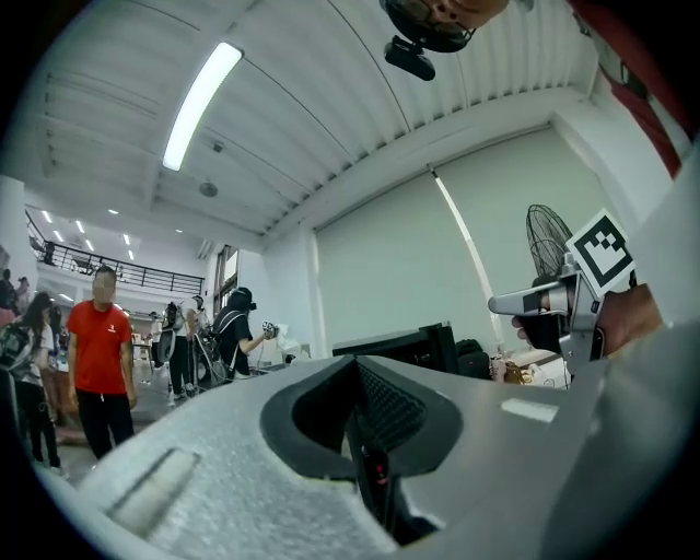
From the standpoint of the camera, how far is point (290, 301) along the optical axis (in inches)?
82.84

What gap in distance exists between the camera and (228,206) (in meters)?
1.91

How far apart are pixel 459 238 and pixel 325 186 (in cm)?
168.6

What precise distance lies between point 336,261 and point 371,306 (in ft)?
2.38

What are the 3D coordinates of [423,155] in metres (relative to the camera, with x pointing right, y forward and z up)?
(0.773, 1.446, 1.295)

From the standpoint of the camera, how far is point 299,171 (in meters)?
1.71

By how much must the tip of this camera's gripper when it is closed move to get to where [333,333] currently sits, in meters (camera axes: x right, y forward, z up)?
(-0.223, 1.766, -0.609)

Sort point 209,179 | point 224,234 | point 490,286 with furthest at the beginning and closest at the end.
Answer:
point 224,234
point 209,179
point 490,286

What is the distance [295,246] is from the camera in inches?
88.40

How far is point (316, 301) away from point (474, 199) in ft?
6.65

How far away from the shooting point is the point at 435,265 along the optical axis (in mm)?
1405

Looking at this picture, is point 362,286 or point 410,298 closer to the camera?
point 410,298

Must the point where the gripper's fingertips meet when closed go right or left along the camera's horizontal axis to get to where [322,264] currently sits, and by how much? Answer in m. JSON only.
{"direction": "left", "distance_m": 0.396}

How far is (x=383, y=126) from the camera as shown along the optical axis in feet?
4.35

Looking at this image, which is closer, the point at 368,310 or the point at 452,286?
the point at 452,286

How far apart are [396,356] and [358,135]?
1959 millimetres

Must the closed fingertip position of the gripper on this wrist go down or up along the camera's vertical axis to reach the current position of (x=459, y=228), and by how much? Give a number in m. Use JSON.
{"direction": "up", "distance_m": 0.503}

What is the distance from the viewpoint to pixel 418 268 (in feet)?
4.88

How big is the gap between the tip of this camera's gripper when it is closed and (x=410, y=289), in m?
1.49

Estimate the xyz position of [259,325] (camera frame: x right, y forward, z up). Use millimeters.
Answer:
(-1525, 2488, -810)

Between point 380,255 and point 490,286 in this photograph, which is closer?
point 490,286

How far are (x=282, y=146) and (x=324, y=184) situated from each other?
722 mm

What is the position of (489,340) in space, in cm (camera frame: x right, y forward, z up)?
(113.0, 106.9, -52.4)

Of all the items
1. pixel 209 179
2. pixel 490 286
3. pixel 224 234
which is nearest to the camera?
pixel 490 286

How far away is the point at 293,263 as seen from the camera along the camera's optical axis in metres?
2.20

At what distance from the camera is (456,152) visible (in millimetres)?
1367

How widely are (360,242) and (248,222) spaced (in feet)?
6.14
